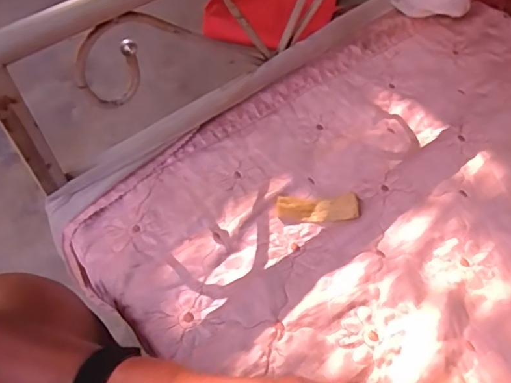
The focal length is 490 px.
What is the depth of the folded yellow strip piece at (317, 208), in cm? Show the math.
Opposite edges: (275, 211), (360, 208)
Real size ~ 10.4 cm
Size in the image = sqrt((360 - 275)**2 + (211 - 208)**2) = 85 px
Distance from the camera = focal length * real size / size in the image = 490 * 10.4 / 85 = 60.0 cm
